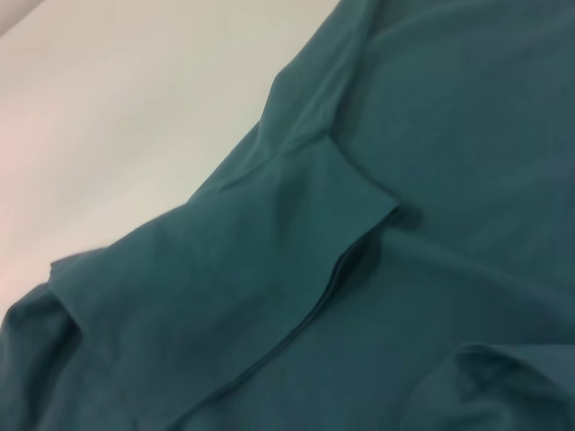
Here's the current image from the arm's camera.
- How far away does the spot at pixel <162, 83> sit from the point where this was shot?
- about 46.6 centimeters
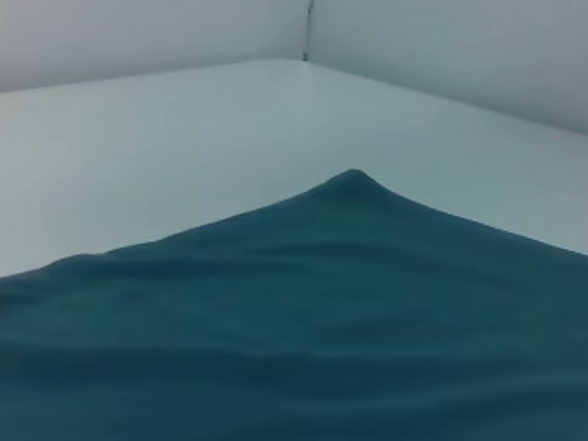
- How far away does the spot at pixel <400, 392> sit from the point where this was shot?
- about 47.5 centimeters
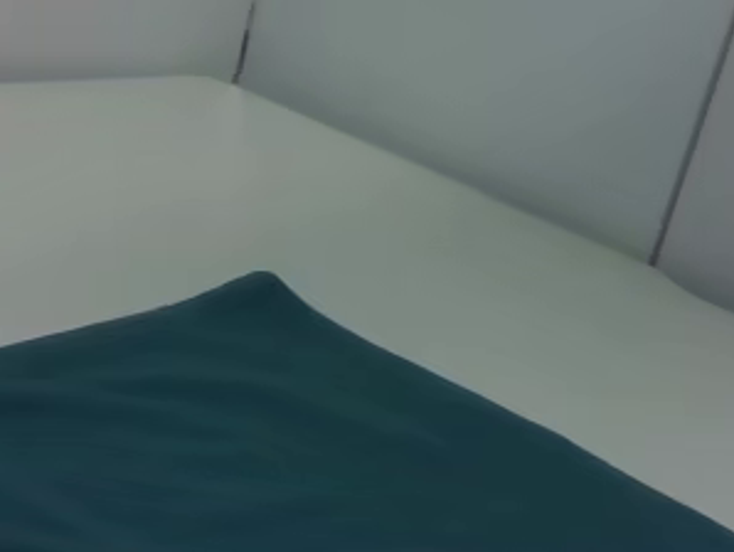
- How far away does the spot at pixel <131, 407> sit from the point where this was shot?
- about 58.0 centimeters
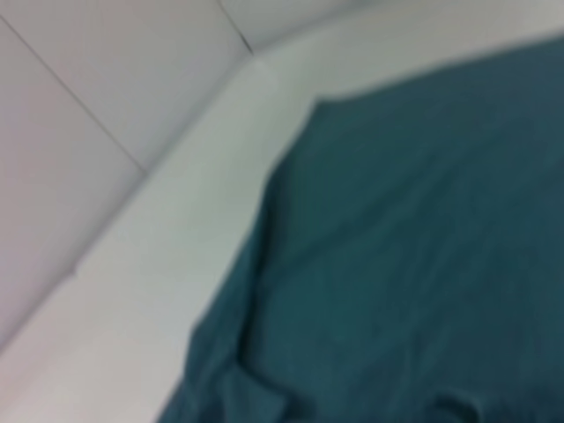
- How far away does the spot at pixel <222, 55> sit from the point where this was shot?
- about 109.4 centimeters
